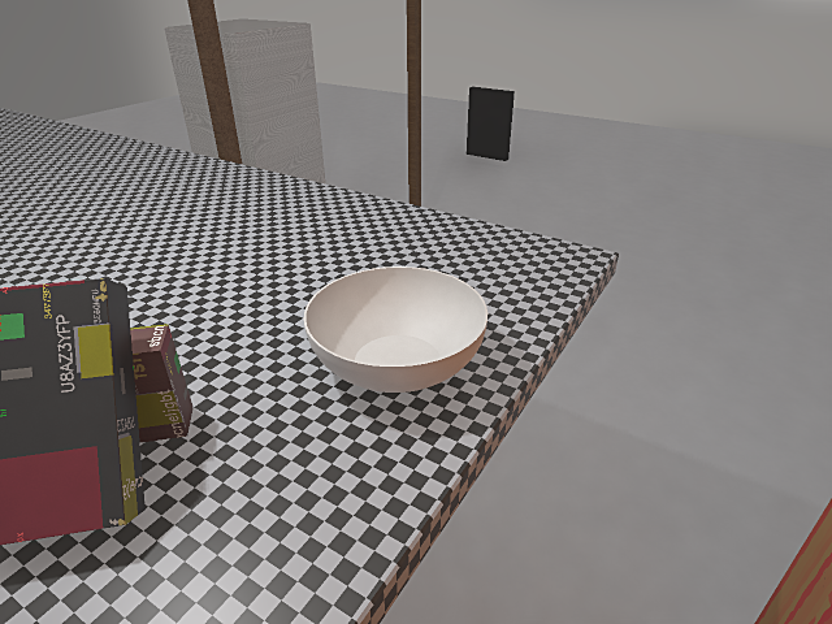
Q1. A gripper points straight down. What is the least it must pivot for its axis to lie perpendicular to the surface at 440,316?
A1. 46 deg

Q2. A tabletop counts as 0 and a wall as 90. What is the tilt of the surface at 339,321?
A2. 50 deg

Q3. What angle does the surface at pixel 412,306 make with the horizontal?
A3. 48 deg

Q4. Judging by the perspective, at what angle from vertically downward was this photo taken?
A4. 57 deg

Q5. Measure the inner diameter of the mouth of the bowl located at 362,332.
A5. 145 mm

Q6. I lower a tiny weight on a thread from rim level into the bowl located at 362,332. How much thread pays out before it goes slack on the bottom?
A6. 52 mm

